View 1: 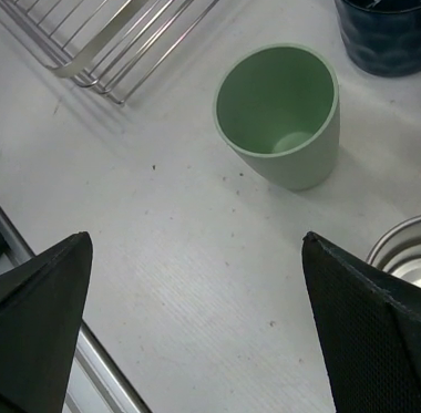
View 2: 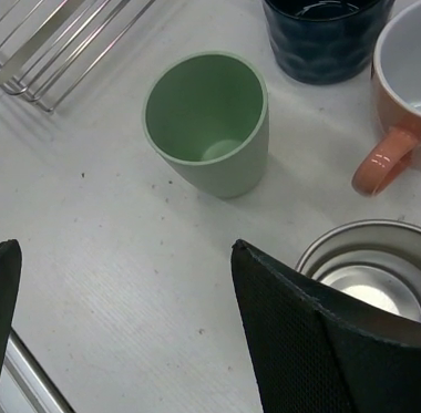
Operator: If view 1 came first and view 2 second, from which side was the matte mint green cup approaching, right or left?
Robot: right
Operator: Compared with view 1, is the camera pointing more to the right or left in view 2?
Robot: right
